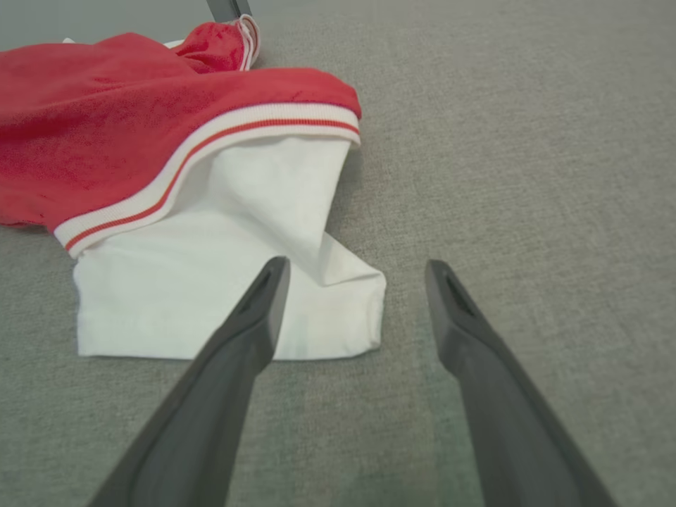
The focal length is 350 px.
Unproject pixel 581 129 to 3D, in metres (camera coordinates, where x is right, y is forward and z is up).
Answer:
(0.122, 0.162, 0.062)

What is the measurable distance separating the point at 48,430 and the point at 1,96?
18.4 cm

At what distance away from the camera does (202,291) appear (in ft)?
0.464

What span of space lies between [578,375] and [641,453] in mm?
27

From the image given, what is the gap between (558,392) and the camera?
0.354ft

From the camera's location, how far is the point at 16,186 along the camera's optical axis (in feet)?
0.579

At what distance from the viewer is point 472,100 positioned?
18.4 centimetres

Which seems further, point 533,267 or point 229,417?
point 533,267

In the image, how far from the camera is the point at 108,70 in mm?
183

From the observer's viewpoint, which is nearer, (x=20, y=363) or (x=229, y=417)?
(x=229, y=417)

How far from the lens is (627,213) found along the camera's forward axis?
13.4 cm

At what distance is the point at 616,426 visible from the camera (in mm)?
101

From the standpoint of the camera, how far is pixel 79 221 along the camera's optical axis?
0.523 feet

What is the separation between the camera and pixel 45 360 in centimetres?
14.4

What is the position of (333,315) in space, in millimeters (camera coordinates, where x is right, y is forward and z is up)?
(-2, 129, -23)

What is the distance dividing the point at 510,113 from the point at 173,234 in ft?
0.583

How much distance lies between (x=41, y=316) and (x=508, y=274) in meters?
0.198

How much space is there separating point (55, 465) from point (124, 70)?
7.17 inches

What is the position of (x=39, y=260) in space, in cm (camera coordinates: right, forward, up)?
(-14.4, 17.1, -0.3)

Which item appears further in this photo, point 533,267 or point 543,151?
point 543,151

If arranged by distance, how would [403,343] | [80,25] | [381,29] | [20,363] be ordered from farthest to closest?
1. [80,25]
2. [381,29]
3. [20,363]
4. [403,343]

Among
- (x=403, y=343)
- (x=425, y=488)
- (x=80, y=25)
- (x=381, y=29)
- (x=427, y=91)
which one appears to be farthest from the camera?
(x=80, y=25)

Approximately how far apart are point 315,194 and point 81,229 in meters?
0.109
